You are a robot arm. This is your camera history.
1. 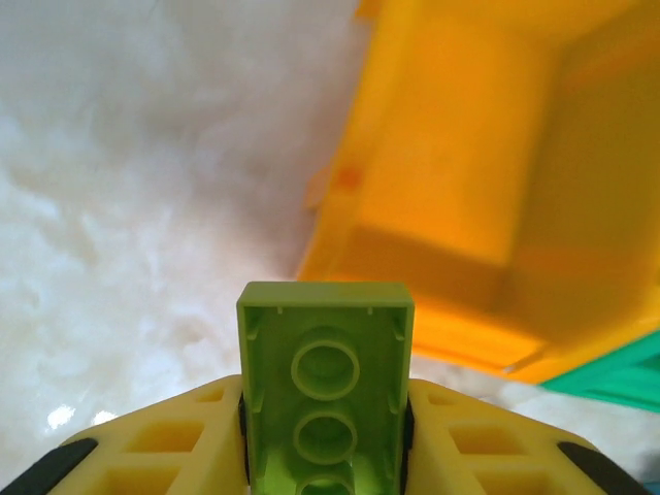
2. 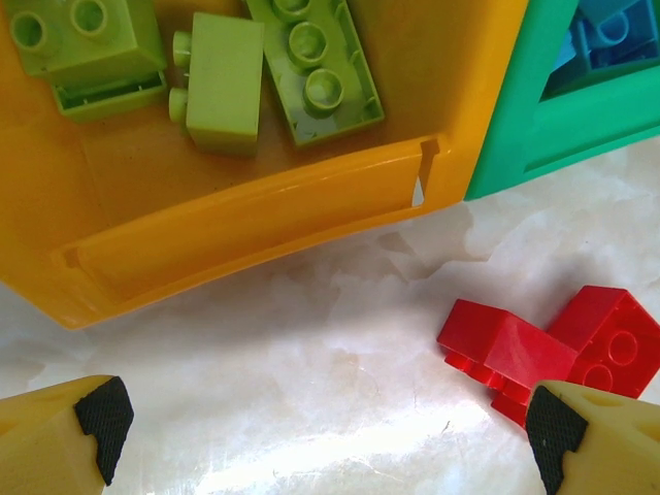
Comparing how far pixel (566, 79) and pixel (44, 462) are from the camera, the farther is pixel (566, 79).
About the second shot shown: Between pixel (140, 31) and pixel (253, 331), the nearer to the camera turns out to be pixel (140, 31).
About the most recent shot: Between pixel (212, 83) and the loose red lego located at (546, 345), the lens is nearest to pixel (212, 83).
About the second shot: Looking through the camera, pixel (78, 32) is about 102 mm away.
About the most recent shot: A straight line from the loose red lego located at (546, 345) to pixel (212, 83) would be 130 mm long.
